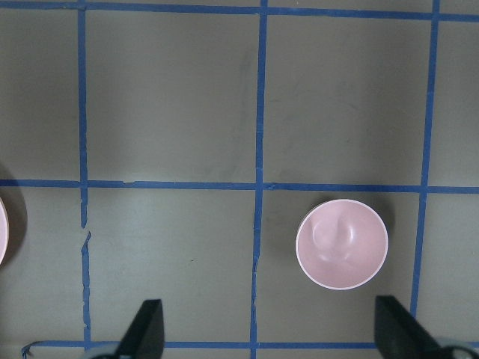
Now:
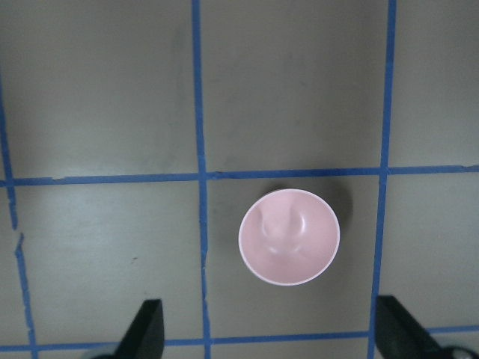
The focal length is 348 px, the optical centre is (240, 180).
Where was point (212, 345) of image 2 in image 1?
[257, 349]
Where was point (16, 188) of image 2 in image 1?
[89, 189]
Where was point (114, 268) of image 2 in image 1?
[171, 269]
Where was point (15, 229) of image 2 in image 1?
[84, 227]
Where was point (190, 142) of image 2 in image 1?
[250, 155]
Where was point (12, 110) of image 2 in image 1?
[94, 119]
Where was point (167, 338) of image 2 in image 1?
[214, 340]
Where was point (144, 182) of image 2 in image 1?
[206, 190]
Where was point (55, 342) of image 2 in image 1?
[108, 339]
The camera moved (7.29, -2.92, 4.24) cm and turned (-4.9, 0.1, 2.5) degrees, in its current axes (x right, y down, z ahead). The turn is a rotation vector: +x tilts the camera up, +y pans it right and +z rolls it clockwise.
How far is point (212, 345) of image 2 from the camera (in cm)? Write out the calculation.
Same point in image 1: (257, 349)
Lens distortion: small
Without the rotation = (257, 349) rotated by (4.9, -0.1, -2.5) degrees = (262, 313)
Parallax in x = 262 - 212 = 50 px
Pixels from centre = 262 - 240 = 22 px
Depth = (focal length × move right - pixels from centre × move ahead) / parallax = (348 × 7.29 - 22 × 4.24) / 50 = (2536.92 - 93.28) / 50 = 2443.64 / 50 = 48.9 cm
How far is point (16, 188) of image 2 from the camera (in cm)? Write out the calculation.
Same point in image 1: (89, 189)
Lens distortion: small
Without the rotation = (89, 189) rotated by (4.9, -0.1, -2.5) degrees = (88, 166)
Parallax in x = 88 - 16 = 72 px
Pixels from centre = 88 - 240 = -152 px
Depth = (focal length × move right - pixels from centre × move ahead) / parallax = (348 × 7.29 - (-152) × 4.24) / 72 = (2536.92 - (-644.48)) / 72 = 3181.4 / 72 = 44.2 cm
